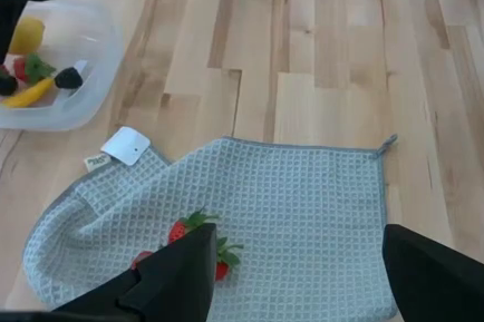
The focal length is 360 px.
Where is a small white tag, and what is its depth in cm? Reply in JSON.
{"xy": [127, 144], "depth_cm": 37.1}
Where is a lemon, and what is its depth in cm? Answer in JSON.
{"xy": [26, 42], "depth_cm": 41.2}
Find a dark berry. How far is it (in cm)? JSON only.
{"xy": [68, 79], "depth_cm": 39.2}
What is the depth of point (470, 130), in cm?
40.3
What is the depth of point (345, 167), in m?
0.37
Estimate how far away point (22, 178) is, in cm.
35.9
